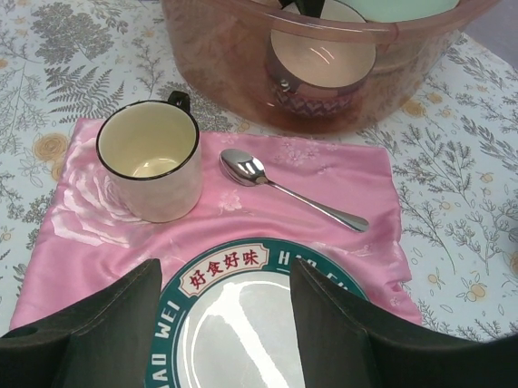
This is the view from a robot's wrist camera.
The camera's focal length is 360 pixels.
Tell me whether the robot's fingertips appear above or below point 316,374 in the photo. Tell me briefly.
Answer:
In the photo, the robot's fingertips are above point 316,374.
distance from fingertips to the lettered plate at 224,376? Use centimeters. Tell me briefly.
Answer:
Around 17.8 centimetres, I'd say.
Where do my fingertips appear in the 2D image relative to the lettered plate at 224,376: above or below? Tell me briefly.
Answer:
The fingertips appear above the lettered plate at 224,376 in the 2D image.
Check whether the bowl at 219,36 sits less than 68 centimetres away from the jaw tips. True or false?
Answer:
true
